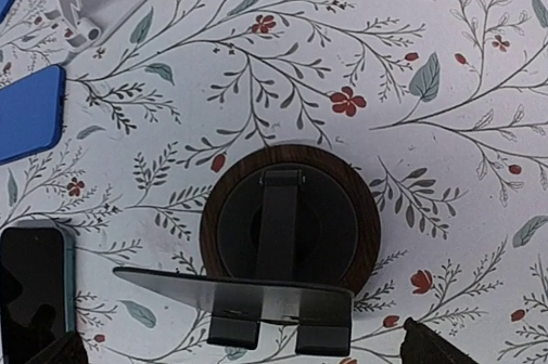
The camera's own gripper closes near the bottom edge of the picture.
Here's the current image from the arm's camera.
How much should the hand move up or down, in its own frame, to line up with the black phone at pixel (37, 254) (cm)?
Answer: Down by 5.7 centimetres
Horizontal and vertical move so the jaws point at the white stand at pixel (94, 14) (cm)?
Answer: Left by 11.2 centimetres / up by 8.3 centimetres
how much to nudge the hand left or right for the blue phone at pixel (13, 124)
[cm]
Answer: Left by 18.1 centimetres
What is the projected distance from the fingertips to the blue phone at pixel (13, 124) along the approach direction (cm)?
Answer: 18.4 centimetres
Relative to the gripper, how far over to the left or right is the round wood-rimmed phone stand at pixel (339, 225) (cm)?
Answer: Right by 4.6 centimetres
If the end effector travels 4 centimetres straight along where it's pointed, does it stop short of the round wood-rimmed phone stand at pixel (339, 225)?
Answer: Yep
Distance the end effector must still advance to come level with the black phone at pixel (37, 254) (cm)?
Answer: 10.7 centimetres
